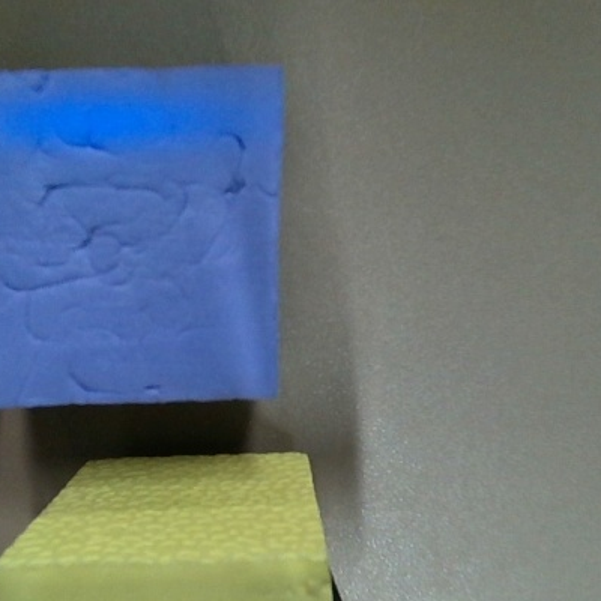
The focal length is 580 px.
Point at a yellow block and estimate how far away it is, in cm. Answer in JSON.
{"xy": [164, 594], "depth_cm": 10.1}
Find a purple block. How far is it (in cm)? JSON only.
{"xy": [107, 199], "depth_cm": 10.1}
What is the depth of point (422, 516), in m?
0.169
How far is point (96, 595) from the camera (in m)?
0.101
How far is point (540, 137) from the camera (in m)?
0.156
